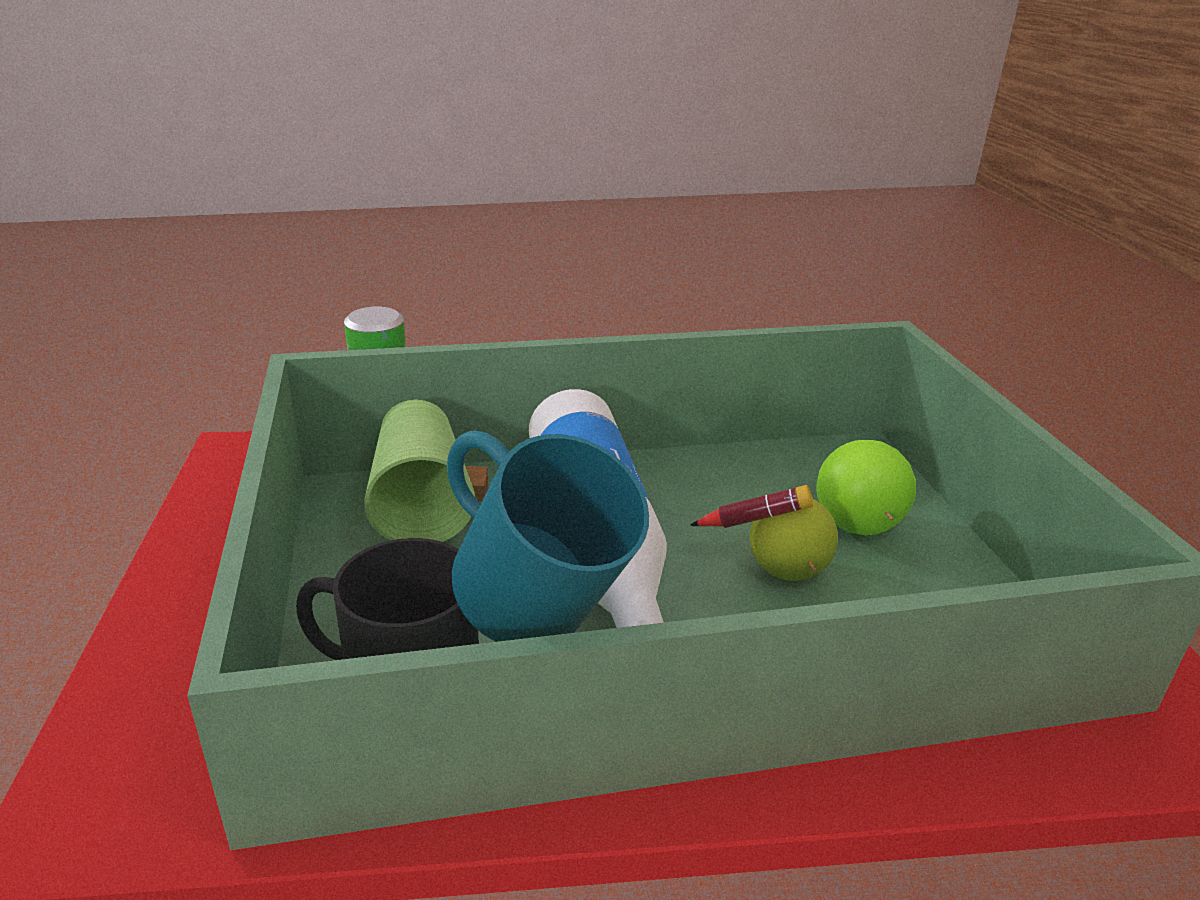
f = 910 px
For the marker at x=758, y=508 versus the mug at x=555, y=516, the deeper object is the marker.
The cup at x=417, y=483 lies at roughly 77.7cm from the camera.
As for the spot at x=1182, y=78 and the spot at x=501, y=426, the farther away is the spot at x=1182, y=78.
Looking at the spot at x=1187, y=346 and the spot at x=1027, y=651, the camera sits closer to the spot at x=1027, y=651.
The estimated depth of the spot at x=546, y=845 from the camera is 51.6cm.
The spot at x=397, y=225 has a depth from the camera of 374.7cm.
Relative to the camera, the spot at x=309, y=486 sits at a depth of 81.6cm.
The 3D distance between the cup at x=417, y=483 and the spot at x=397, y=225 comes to 319.4cm.
